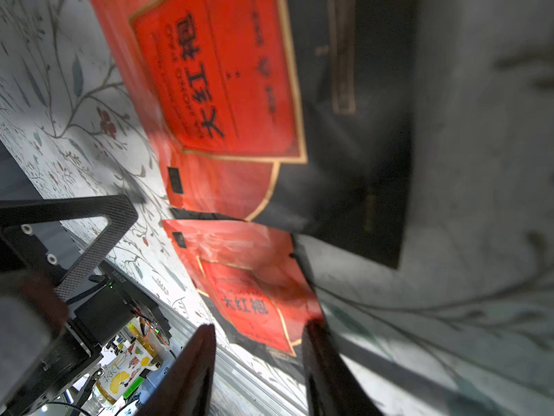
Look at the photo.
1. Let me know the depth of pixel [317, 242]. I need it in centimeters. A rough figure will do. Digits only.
7
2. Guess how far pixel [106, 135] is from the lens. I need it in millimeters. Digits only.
116
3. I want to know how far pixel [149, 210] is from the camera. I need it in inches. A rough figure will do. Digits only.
5
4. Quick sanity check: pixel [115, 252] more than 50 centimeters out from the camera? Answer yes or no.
No
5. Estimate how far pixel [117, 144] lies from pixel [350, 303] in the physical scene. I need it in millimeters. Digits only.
126
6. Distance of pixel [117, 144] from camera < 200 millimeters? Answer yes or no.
Yes
